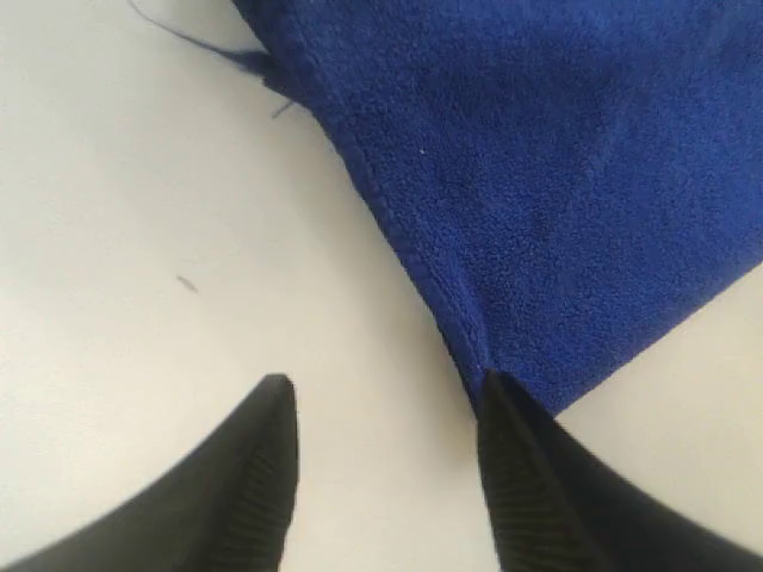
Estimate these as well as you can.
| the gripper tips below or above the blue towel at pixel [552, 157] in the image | below |
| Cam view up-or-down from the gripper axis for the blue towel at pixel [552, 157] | up |
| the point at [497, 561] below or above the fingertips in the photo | below |
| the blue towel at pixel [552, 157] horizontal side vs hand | right |
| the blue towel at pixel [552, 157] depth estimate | 19.1 centimeters |
